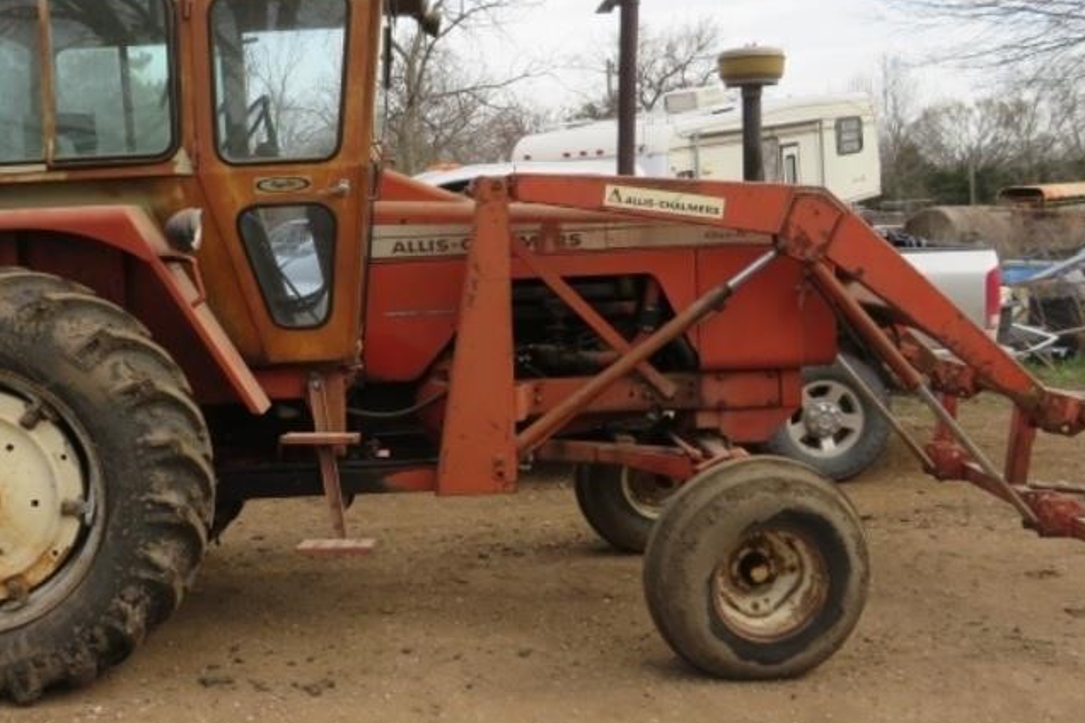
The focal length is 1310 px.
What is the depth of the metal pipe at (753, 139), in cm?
525.4
